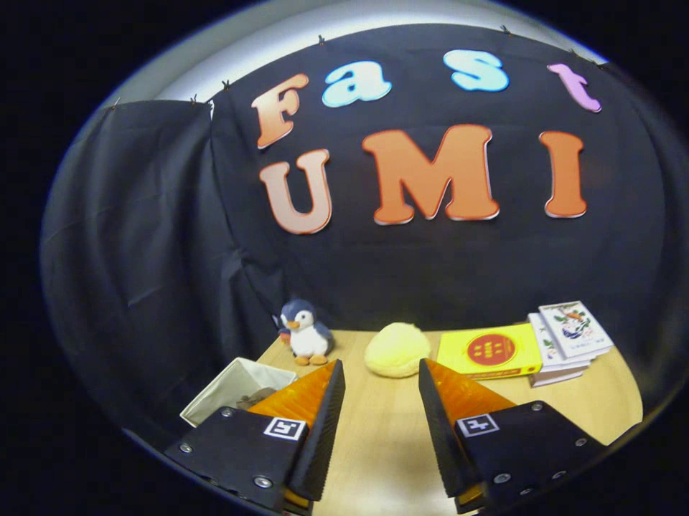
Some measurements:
farther from lens, the plush penguin or pixel (260, 259) = Pixel (260, 259).
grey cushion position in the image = Not in the image.
distance from camera to the open white storage box = 46.1 cm.
yellow cushion pixel = (397, 349)
